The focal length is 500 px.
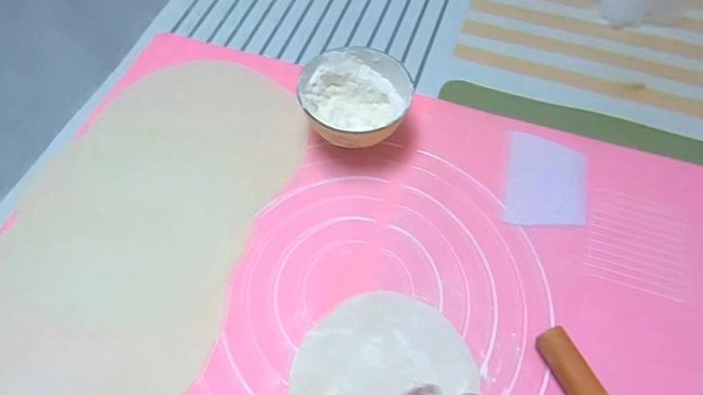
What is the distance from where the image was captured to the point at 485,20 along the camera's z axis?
67.2 centimetres

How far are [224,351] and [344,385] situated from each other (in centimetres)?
10.8

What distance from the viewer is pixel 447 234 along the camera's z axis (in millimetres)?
488

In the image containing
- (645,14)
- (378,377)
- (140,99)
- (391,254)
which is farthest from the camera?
(645,14)

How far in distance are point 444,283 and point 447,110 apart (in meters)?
0.22

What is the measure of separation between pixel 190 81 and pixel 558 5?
49.7 cm

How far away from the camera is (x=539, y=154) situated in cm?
53.0

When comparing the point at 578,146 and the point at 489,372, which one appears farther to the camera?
the point at 578,146

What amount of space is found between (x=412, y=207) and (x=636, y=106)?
0.31 m

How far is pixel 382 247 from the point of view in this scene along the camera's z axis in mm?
481

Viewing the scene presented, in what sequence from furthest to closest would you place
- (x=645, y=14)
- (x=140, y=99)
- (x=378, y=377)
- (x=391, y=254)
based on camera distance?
1. (x=645, y=14)
2. (x=140, y=99)
3. (x=391, y=254)
4. (x=378, y=377)

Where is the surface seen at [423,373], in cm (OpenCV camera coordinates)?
(6.0, 14.6, 41.2)

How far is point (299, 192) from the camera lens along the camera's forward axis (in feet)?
1.68

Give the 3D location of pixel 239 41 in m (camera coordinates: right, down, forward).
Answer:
(-0.143, -0.199, 0.635)

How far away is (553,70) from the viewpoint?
0.65m

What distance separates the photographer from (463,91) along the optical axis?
60.1cm

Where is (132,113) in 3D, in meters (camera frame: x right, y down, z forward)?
(-0.231, -0.088, 0.521)

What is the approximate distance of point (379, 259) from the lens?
1.555 feet

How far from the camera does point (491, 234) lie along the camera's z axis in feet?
1.61

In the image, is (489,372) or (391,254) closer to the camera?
(489,372)

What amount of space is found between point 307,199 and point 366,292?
117 millimetres

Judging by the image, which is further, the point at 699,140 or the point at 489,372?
the point at 699,140

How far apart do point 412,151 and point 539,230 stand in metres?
0.15
